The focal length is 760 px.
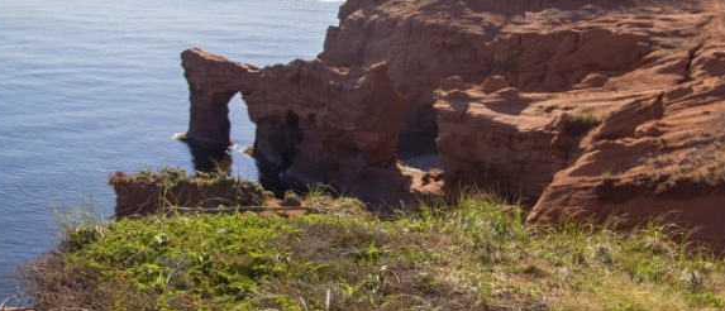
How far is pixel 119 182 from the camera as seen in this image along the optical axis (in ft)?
55.4

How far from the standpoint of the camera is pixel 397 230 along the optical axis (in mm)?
6592

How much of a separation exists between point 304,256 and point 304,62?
26.8 m

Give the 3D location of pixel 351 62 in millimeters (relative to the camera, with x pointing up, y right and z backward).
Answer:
(5238, -601, -43230)

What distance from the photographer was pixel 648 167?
11.4 m

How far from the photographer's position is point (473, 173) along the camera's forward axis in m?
20.8

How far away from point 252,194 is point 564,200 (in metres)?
6.98

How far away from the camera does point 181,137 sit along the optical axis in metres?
40.1

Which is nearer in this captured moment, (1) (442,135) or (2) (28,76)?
(1) (442,135)

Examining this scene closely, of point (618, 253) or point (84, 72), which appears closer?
point (618, 253)

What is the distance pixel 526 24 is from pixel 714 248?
2672cm

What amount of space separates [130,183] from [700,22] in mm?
20443

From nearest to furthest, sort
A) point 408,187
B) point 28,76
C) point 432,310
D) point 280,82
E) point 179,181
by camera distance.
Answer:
1. point 432,310
2. point 179,181
3. point 408,187
4. point 280,82
5. point 28,76

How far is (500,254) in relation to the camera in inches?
247

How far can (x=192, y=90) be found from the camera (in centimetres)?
3779

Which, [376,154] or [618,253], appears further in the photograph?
[376,154]

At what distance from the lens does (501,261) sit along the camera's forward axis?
613cm

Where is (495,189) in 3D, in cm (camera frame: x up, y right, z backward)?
(-88, 349, -1978)

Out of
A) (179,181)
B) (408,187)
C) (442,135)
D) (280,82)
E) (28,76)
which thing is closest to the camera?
(179,181)

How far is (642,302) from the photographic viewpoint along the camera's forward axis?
16.2 feet

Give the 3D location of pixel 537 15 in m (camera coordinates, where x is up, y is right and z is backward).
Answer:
(6.54, 8.16, -35.07)

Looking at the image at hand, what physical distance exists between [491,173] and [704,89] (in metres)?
6.42

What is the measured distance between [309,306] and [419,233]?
7.53 feet
